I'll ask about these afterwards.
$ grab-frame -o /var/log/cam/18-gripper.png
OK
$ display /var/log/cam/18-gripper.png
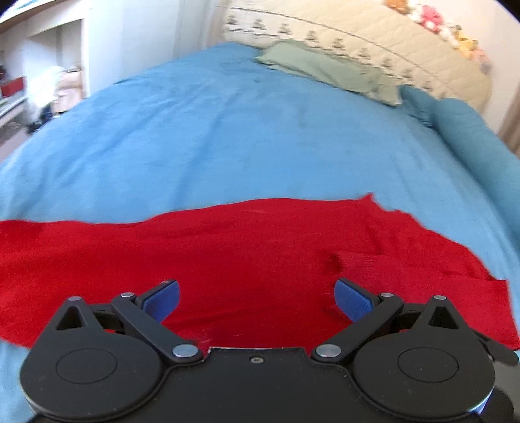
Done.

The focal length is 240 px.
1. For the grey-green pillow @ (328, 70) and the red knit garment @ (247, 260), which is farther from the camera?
grey-green pillow
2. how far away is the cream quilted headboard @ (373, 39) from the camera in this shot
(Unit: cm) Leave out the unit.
98.1
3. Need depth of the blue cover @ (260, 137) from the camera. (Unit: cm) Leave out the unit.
37.7
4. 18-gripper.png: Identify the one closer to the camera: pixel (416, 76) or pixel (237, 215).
pixel (237, 215)
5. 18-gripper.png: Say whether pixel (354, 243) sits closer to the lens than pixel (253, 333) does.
No.
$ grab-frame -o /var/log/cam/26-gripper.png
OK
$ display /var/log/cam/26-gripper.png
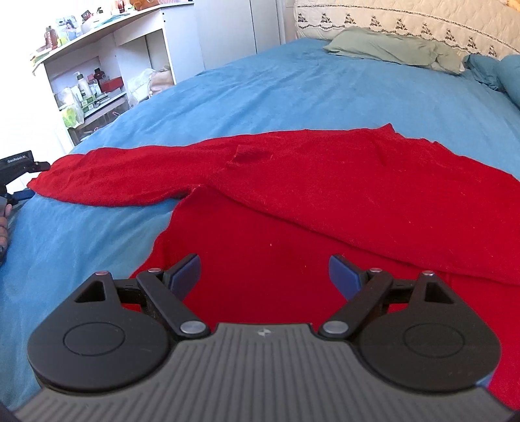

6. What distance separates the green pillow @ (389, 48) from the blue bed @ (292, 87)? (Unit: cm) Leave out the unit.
66.0
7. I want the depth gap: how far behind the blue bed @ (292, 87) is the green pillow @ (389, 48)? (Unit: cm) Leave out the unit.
23.6
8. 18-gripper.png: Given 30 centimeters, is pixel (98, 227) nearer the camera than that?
Yes.
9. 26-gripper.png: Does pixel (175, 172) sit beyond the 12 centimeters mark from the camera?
Yes.
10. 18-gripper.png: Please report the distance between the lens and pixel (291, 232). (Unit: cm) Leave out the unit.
24.7
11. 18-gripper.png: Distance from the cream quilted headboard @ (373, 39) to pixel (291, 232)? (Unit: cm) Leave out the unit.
145.3
